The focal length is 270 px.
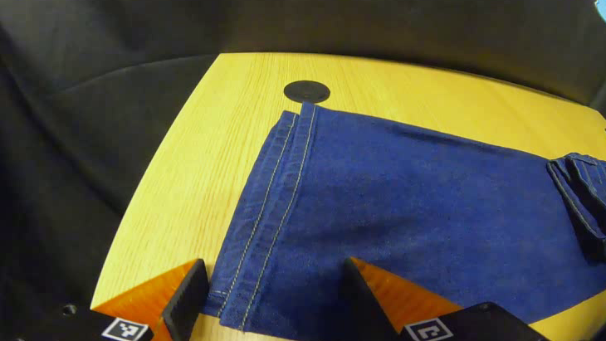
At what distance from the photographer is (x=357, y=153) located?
0.223 metres

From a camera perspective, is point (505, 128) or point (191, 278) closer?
point (191, 278)

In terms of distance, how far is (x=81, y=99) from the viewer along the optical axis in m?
0.325

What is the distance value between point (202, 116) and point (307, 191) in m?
0.147

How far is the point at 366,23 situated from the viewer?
0.318 m

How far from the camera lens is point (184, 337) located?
8.8 centimetres

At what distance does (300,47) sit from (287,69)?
0.061m

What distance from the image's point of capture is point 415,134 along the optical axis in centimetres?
24.0

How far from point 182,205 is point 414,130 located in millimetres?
219

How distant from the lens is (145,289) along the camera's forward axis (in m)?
0.096

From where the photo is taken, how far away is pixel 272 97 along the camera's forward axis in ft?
0.931

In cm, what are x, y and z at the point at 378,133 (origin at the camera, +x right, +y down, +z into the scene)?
(7.1, -3.9, 24.1)

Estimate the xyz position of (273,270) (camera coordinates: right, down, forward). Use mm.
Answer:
(-16, 68, 148)

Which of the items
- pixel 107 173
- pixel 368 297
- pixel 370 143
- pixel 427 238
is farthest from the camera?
pixel 107 173

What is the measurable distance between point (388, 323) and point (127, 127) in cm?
47.7

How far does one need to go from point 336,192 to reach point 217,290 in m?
0.112

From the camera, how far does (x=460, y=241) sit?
0.548 ft

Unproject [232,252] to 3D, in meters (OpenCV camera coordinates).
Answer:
(-0.043, 0.058, 0.153)

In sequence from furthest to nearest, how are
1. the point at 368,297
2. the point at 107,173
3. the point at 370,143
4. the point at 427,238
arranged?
the point at 107,173
the point at 370,143
the point at 427,238
the point at 368,297

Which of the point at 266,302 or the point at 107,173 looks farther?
the point at 107,173

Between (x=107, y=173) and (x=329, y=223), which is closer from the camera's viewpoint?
(x=329, y=223)

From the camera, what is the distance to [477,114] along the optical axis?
0.298 m

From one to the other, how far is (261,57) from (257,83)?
79 millimetres
